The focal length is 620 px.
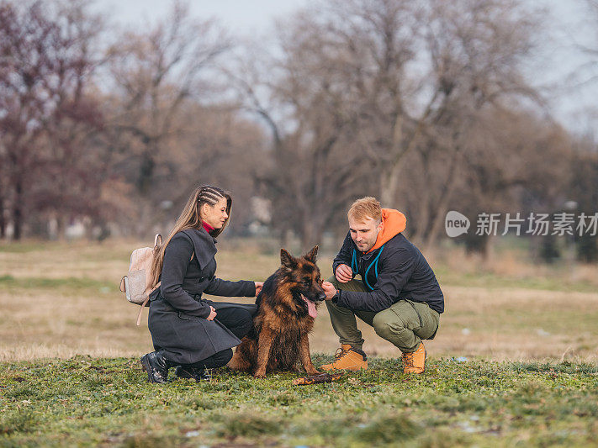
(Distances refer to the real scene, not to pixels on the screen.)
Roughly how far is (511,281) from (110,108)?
30027 millimetres

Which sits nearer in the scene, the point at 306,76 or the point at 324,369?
the point at 324,369

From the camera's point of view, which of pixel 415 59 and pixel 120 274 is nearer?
pixel 120 274

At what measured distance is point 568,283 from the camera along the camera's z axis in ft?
81.4

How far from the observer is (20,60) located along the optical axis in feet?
111

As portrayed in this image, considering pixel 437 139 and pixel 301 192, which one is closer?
pixel 437 139

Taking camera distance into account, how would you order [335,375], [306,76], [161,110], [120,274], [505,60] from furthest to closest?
[161,110]
[306,76]
[505,60]
[120,274]
[335,375]

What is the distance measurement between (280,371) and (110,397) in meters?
1.80

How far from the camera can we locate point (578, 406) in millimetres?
4301

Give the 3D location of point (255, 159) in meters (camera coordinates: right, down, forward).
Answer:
(-3.22, -4.77, 45.32)

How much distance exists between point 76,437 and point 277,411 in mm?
1457

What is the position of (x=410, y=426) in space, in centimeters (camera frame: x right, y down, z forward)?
(68, 125, 380)

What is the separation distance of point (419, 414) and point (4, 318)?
11961 millimetres

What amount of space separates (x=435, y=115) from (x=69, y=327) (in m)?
25.0

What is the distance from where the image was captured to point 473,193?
128ft

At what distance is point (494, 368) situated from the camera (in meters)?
6.81

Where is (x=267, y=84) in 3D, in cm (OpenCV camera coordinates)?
(-189, -846, 3730)

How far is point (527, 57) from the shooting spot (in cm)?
2855

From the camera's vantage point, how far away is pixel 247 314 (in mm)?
6528

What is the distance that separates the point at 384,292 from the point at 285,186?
1505 inches

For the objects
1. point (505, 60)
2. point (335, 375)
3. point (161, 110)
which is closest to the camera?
point (335, 375)

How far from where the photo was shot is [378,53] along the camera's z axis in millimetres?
30228

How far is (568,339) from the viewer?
42.9 ft
